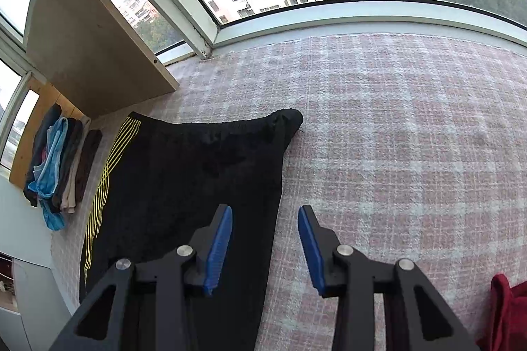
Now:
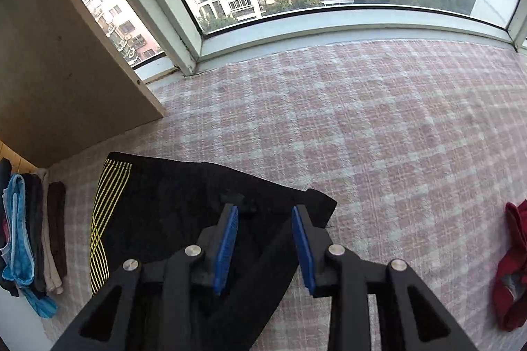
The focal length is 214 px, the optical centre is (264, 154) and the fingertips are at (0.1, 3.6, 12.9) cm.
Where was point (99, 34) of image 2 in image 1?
[123, 25]
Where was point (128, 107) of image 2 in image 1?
[149, 79]
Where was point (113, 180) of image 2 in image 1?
[127, 132]
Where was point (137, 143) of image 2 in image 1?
[153, 108]
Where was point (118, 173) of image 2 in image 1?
[132, 128]
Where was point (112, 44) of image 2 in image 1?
[134, 32]
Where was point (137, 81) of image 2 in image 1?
[153, 60]
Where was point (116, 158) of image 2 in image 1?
[133, 116]
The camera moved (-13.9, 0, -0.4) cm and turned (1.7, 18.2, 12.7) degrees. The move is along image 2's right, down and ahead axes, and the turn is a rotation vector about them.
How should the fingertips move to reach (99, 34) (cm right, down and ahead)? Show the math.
Same point in image 1: (123, 25)
Lens distortion: too large to triangulate
Depth by eye ~ 16.0 cm
Right of the camera ~ -18.9 cm
Down from the camera ~ -13.8 cm
From the fingertips = (right, down, depth) - fingertips = (-18.9, -13.8, 16.0) - (0.1, 3.6, 12.9) = (-19.0, -17.4, 3.1) cm
Is that point where the fingertips would close? no
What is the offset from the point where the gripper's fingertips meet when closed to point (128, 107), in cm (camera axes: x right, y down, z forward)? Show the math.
Same point in image 1: (149, 79)
Lens distortion: too large to triangulate
Depth by eye ~ 26.5 cm
Right of the camera ~ -20.1 cm
Down from the camera ~ -7.0 cm
From the fingertips = (right, down, depth) - fingertips = (-20.1, -7.0, 26.5) - (0.1, 3.6, 12.9) = (-20.2, -10.6, 13.6) cm
Is that point where the fingertips would close? no
